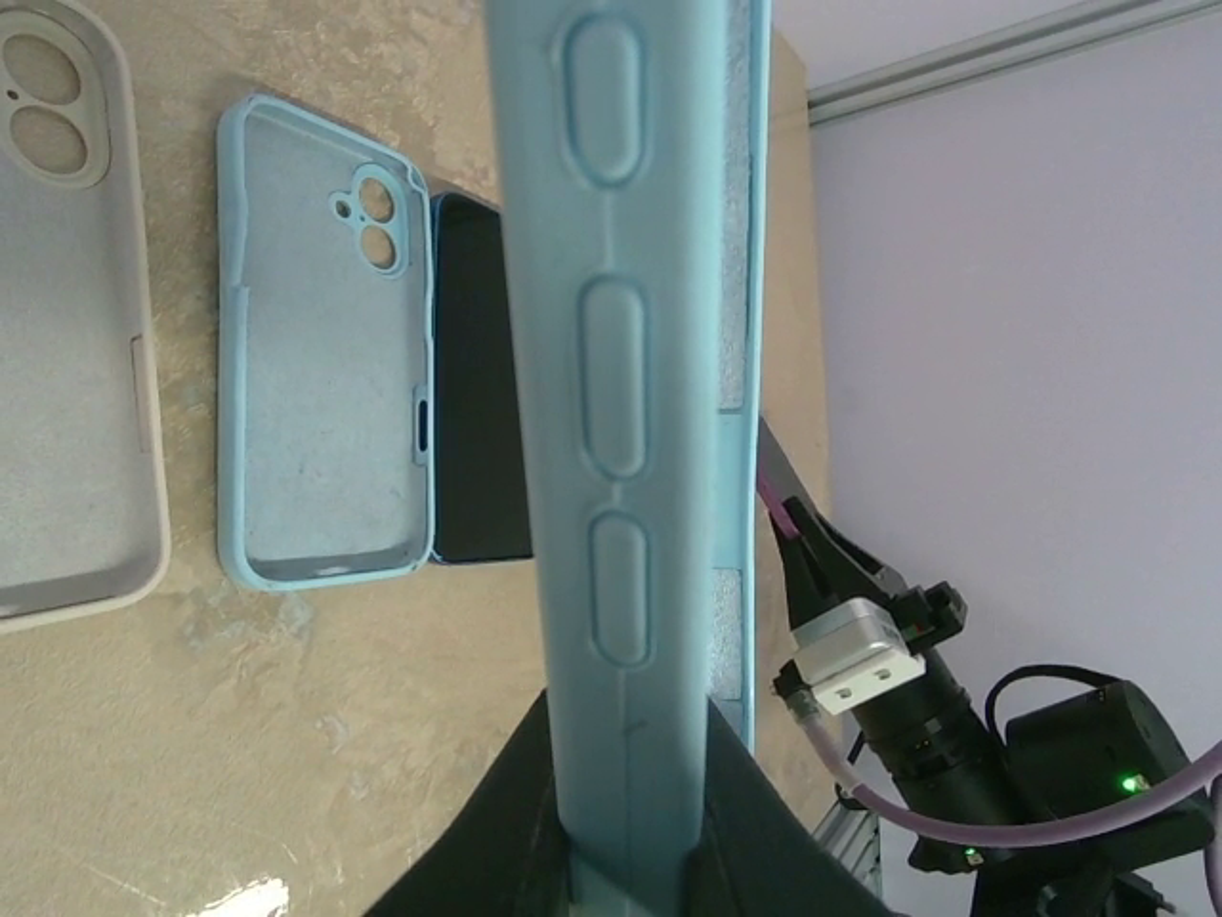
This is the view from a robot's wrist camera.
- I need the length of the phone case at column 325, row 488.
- Approx. 15.0 cm
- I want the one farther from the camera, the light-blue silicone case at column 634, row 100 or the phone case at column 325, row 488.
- The phone case
